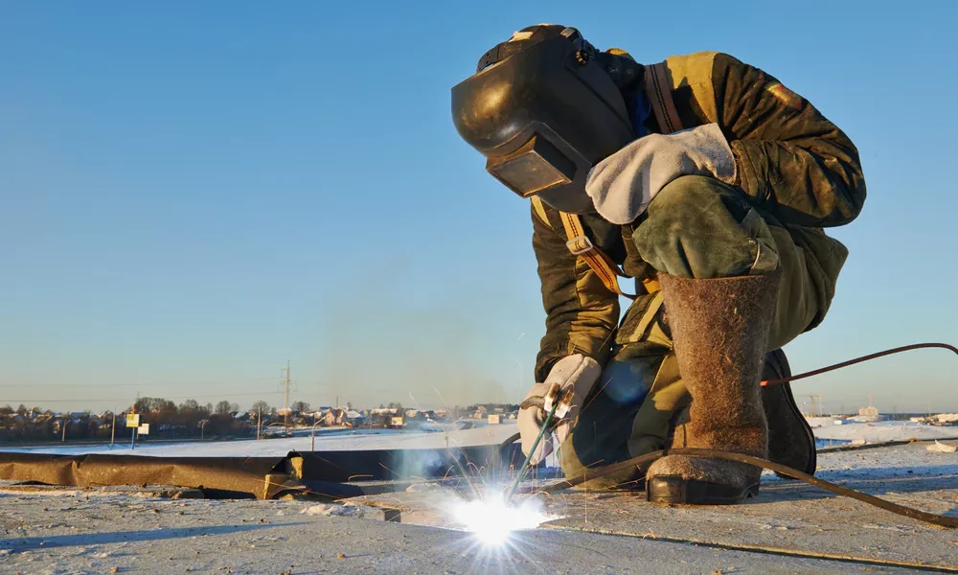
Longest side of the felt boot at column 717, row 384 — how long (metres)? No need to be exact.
0.4 m

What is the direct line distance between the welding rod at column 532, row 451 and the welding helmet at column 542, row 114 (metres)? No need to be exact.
0.6 m

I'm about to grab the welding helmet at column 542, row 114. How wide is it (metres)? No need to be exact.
0.3 m

